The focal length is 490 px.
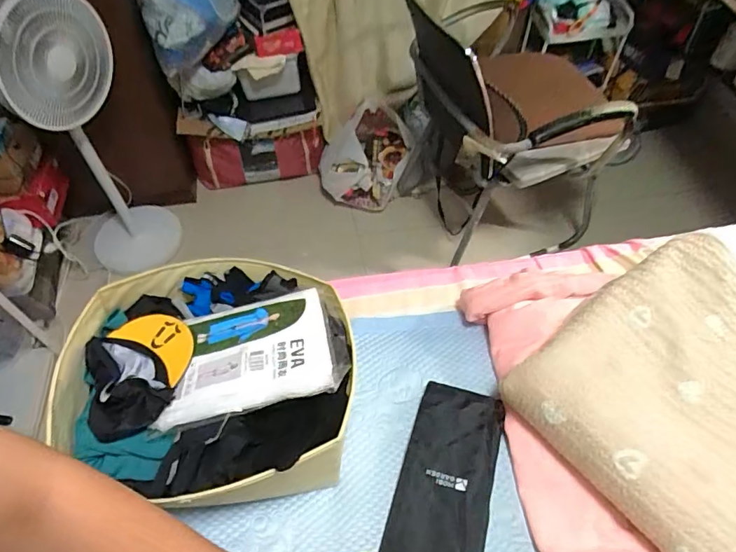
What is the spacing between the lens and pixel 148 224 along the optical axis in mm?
1777

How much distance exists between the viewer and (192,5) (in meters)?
1.426

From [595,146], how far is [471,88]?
0.381 m

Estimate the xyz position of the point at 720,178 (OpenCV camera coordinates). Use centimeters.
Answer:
(122.2, -33.5, 177.1)

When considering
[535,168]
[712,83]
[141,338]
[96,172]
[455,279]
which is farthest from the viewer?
[712,83]

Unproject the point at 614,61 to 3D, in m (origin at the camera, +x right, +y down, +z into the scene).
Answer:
(0.886, -0.769, 1.833)

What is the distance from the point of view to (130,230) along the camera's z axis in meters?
1.770

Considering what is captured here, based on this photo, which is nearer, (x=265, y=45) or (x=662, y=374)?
(x=662, y=374)

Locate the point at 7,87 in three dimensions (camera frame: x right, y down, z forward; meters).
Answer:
(-0.906, -0.471, 1.205)

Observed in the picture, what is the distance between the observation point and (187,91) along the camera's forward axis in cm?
167.1

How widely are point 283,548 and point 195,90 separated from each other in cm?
149.6

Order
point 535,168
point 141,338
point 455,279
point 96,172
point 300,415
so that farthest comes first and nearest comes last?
point 96,172, point 535,168, point 455,279, point 141,338, point 300,415

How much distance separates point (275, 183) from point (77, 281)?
0.828 meters

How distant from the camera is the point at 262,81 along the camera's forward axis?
1.691 metres

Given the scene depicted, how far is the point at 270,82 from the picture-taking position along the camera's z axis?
169.5 centimetres

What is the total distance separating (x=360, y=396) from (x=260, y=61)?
1.296 m

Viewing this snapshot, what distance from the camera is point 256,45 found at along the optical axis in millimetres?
1674

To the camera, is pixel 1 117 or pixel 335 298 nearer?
pixel 335 298

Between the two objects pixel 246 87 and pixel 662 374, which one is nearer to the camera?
pixel 662 374

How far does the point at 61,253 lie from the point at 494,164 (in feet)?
4.671

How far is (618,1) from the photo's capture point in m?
1.610

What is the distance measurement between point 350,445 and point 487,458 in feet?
0.688

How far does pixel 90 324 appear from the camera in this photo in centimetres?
67.7
